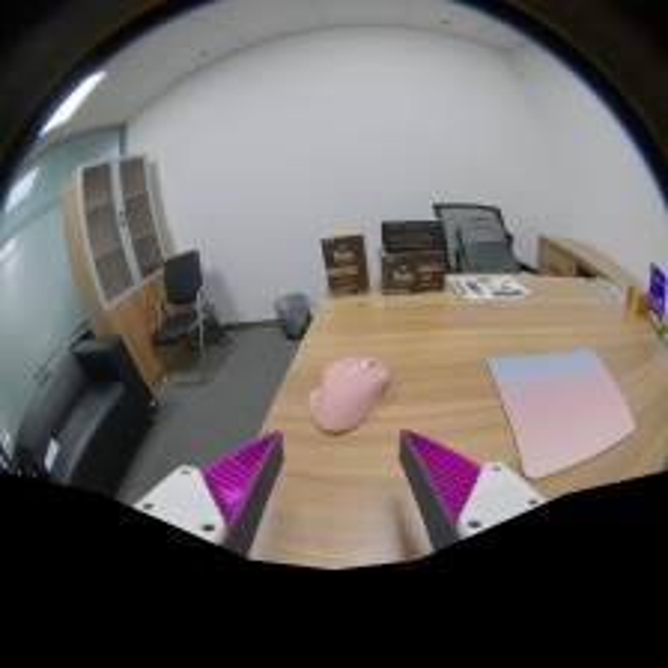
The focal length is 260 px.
**If a torch held at the camera lights two identical objects, which ends up lit more weakly, the black office chair @ x=472, y=234 or the pink computer mouse @ x=350, y=392?**
the black office chair

**Tapping the pink computer mouse @ x=350, y=392 on its right side as the camera sees it: will that move the pink computer mouse @ x=350, y=392 away from the black office chair @ x=472, y=234?**
yes

**Which half of the photo could you skip when looking for the black office chair @ x=472, y=234, left or right?**
left

**Would it be incorrect to say the pink computer mouse @ x=350, y=392 sits farther from the lens than the black office chair @ x=472, y=234?**
yes

